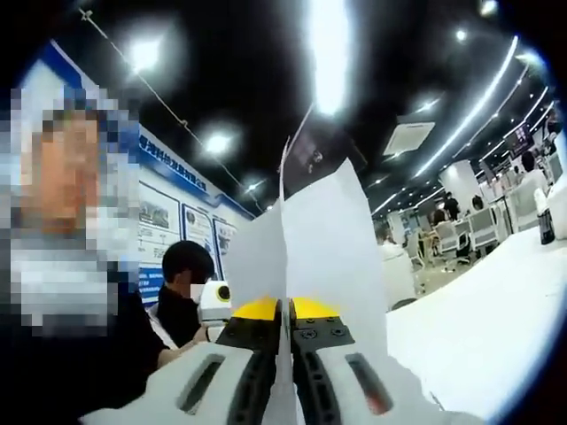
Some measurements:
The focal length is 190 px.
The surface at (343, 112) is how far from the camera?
234.1 centimetres
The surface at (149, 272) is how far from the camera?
118.5 centimetres
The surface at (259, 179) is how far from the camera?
381.0 centimetres
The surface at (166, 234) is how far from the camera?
155.2 centimetres
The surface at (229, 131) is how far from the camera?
242.0 centimetres
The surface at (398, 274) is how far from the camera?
159.1 centimetres
